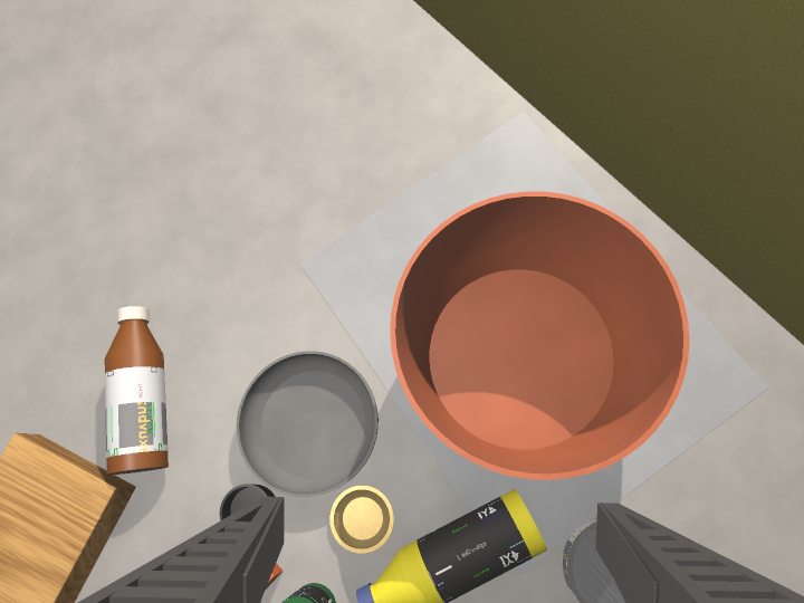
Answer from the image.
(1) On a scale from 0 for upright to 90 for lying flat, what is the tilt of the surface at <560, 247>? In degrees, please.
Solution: about 11 deg
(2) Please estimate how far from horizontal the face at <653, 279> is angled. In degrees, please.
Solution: about 88 deg
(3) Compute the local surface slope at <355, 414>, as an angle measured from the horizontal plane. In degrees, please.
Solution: about 0 deg
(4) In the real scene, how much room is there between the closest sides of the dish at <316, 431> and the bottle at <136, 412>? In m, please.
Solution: about 0.07 meters
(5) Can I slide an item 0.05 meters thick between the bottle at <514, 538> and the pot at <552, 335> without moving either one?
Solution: no
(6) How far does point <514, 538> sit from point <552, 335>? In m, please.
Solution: about 0.20 meters
